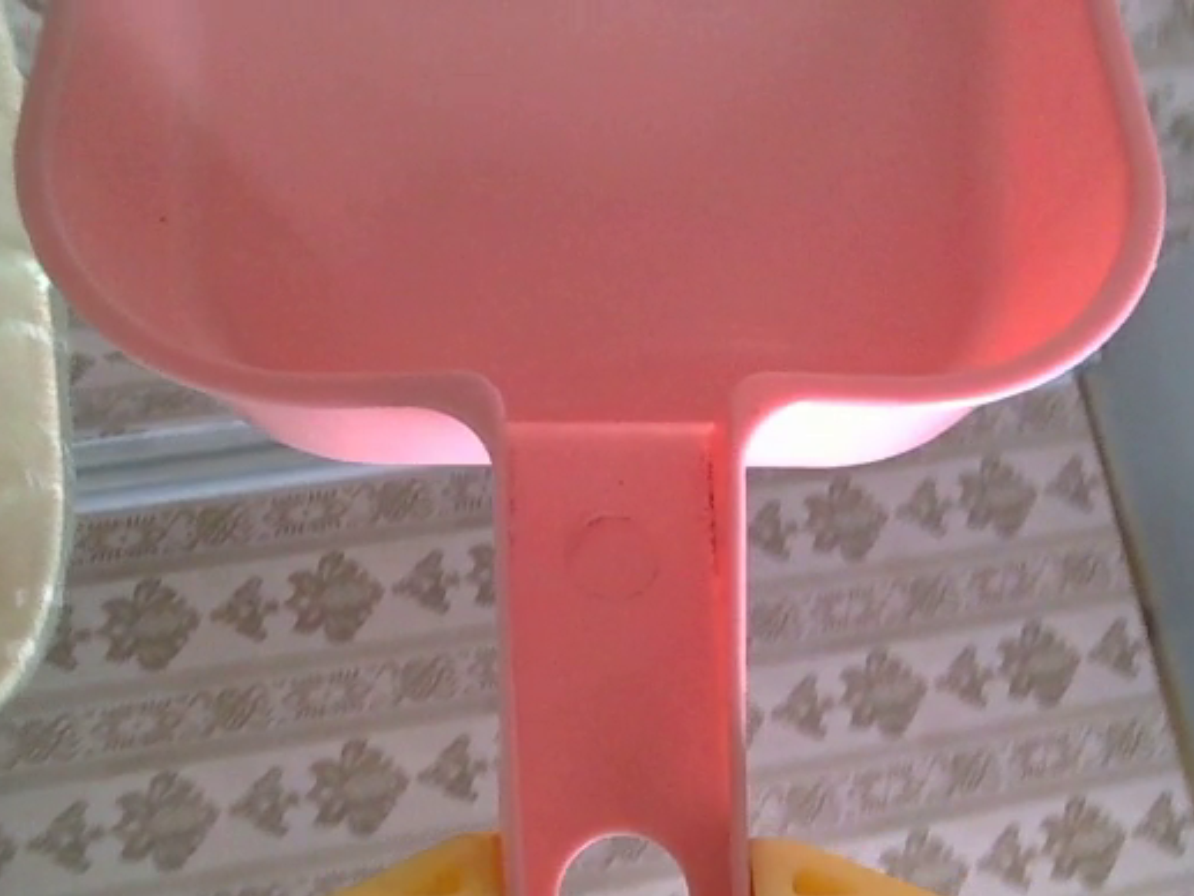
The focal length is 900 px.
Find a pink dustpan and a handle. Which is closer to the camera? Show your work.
Pink dustpan: at (620, 248), depth ≈ 13.5 cm
Handle: at (620, 518), depth ≈ 8.8 cm
Comparison: 8.8 < 13.5
Answer: handle
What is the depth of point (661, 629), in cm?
8.6
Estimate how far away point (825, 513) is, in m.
0.727
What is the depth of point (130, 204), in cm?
11.5
